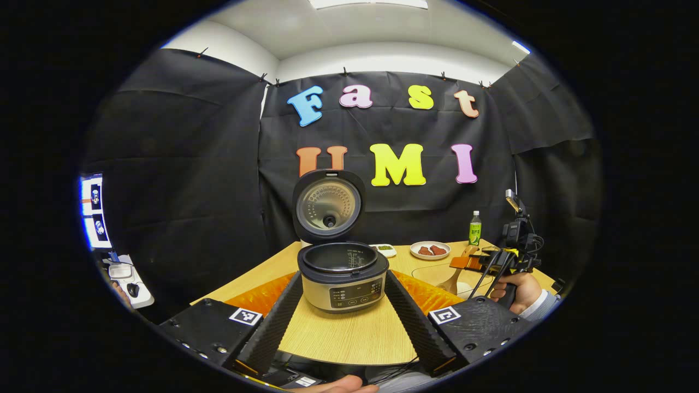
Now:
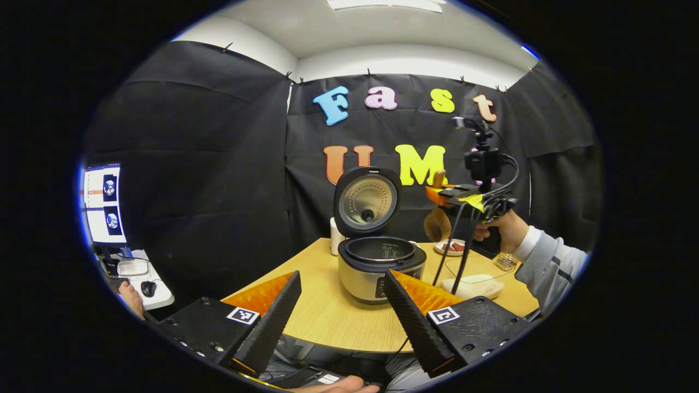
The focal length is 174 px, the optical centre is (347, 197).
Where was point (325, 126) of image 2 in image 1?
[298, 128]
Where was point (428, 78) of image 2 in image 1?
[407, 75]
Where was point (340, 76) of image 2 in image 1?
[315, 76]
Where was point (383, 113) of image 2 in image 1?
[358, 112]
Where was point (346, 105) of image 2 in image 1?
[320, 105]
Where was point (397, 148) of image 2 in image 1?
[372, 148]
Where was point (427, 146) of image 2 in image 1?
[404, 144]
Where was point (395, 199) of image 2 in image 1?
[359, 202]
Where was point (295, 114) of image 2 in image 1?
[269, 116]
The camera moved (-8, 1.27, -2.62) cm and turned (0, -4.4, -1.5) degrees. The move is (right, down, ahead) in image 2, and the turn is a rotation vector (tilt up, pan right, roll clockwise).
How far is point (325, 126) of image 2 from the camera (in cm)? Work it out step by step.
Same point in image 1: (298, 128)
Lens distortion: too large to triangulate
Depth by eye ≈ 106.8 cm
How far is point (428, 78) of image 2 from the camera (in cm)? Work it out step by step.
Same point in image 1: (407, 75)
Lens distortion: too large to triangulate
Depth by eye ≈ 92.0 cm
